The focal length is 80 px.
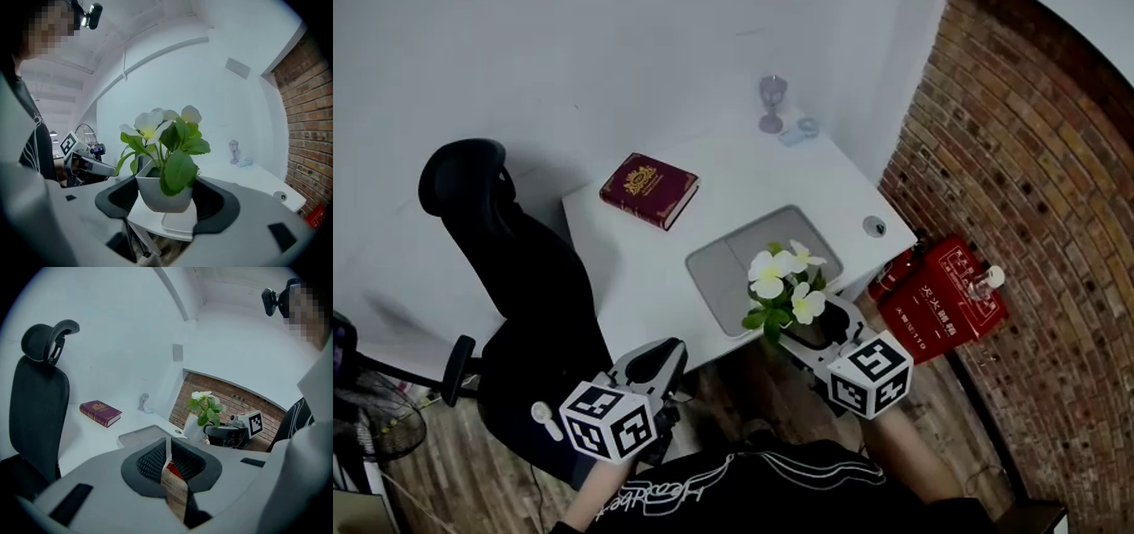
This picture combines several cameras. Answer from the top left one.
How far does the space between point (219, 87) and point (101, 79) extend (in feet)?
6.829

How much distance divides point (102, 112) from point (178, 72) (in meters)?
1.433

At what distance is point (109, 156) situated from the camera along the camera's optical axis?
115.7 cm

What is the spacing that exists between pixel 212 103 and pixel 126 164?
1.230 meters

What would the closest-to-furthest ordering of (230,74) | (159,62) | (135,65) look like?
(230,74) → (159,62) → (135,65)

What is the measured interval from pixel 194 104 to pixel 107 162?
1644 millimetres

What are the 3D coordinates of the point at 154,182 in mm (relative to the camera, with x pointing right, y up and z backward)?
(-14, -55, -82)

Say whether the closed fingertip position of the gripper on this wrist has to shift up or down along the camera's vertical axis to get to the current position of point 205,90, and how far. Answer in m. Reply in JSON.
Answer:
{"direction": "up", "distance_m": 0.455}

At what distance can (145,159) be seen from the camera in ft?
1.417

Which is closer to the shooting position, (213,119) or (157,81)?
(213,119)

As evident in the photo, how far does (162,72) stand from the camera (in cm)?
74.8

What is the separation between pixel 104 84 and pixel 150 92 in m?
1.155

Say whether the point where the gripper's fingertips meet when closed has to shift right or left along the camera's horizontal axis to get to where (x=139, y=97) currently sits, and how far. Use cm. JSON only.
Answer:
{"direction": "left", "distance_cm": 31.0}

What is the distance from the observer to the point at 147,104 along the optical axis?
827 millimetres

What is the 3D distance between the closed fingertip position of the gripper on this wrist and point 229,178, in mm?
490

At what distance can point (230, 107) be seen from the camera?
53.9cm

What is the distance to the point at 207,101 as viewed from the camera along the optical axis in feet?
2.002

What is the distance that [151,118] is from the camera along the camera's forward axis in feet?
0.331

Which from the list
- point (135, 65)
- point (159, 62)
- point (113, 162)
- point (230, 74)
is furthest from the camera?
point (113, 162)

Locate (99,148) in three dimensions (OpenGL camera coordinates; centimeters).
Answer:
(-86.6, -17.1, -82.7)

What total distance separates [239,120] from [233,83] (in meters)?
0.340

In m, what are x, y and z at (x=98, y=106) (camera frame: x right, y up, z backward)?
(-1.442, 0.599, -1.287)

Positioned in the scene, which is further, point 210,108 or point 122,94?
point 122,94

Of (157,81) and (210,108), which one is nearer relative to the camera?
(210,108)

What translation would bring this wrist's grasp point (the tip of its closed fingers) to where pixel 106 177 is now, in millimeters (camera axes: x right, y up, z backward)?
(-154, -60, -58)

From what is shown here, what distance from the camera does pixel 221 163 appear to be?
21.74 inches

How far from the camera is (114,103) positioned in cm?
105.1
